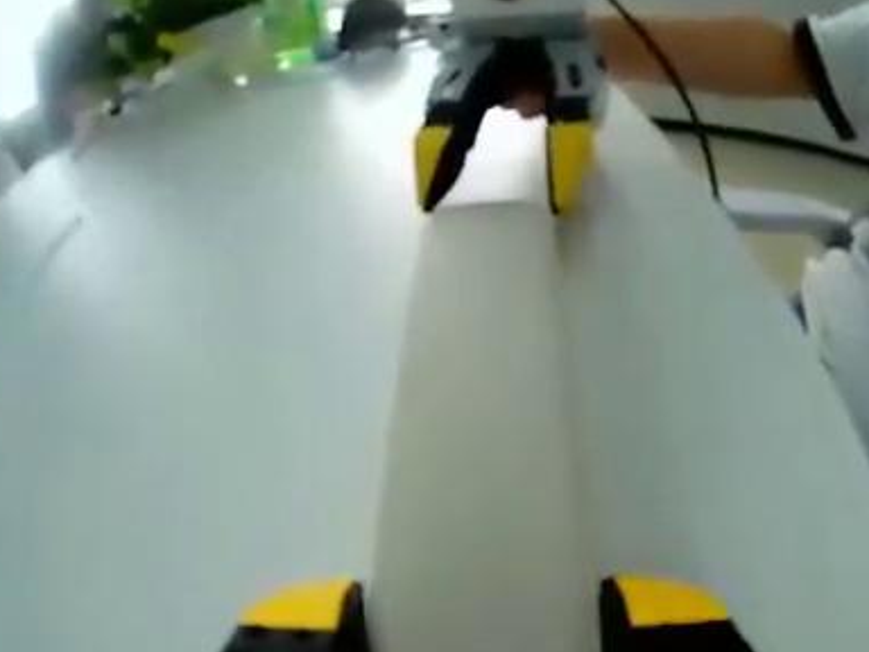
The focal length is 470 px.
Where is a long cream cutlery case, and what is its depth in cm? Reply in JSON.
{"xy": [487, 426], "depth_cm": 12.9}
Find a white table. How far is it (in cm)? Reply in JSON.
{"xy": [157, 401], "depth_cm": 18.3}
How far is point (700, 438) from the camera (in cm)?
16.2
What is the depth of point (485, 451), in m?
0.12
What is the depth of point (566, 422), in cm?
13.0
